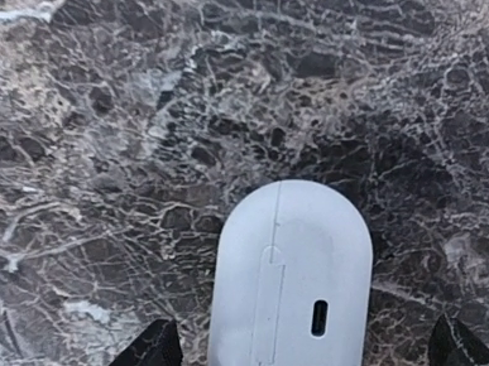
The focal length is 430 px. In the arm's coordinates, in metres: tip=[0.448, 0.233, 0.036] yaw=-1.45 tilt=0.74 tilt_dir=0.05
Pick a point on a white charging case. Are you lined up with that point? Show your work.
White charging case: pixel (295, 249)
Going straight down, the gripper lands at: (305, 344)
Gap right in the picture: about -0.002 m
Gap up in the picture: about 0.023 m
Picture right, in the arm's axes = (cos(yaw), sin(yaw)) = (cos(-1.45), sin(-1.45)) = (0.121, -0.993)
Picture up, in the arm's axes = (-sin(yaw), cos(yaw)) = (0.993, 0.121)
Move = gap right * picture right + gap up * picture up = -0.002 * (0.121, -0.993) + 0.023 * (0.993, 0.121) = (0.023, 0.005) m
Target = tip + move = (0.448, 0.233) + (0.023, 0.005) = (0.471, 0.238) m
Distance to move = sqrt(0.023^2 + 0.005^2) = 0.024 m
Lined up (within 0.02 m)? 0.024 >= 0.02, so no
